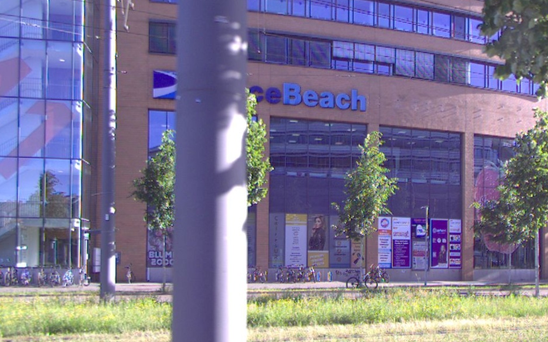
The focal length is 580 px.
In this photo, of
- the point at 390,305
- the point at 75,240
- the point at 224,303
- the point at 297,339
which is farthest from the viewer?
the point at 75,240

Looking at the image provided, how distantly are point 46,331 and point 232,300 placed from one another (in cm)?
1005

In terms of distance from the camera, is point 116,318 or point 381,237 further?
point 381,237

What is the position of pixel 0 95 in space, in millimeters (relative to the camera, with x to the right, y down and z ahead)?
(-15389, -3989, 34997)

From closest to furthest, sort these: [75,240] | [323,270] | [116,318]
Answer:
[116,318]
[75,240]
[323,270]

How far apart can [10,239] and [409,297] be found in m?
25.7

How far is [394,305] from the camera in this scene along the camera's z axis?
15.4 meters

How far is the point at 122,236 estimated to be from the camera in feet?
119

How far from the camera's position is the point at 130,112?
37.3m

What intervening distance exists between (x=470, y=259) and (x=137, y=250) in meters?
23.2

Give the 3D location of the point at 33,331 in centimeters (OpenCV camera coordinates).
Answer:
(-468, 302, 1140)

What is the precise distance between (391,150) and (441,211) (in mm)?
5838

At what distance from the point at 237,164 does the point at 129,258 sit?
34.7m

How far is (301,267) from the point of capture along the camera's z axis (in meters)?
35.3

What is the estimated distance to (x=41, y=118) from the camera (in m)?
33.2

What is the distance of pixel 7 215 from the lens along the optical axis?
3421 cm

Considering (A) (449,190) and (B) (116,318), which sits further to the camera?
(A) (449,190)

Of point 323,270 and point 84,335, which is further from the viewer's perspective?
point 323,270

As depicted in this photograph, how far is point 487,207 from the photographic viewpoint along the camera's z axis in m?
33.8

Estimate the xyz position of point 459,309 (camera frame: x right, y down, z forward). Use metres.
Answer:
(4.92, 3.51, 14.71)

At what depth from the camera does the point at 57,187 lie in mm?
36340

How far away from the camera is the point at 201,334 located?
36.3 feet

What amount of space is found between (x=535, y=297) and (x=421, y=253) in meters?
23.5
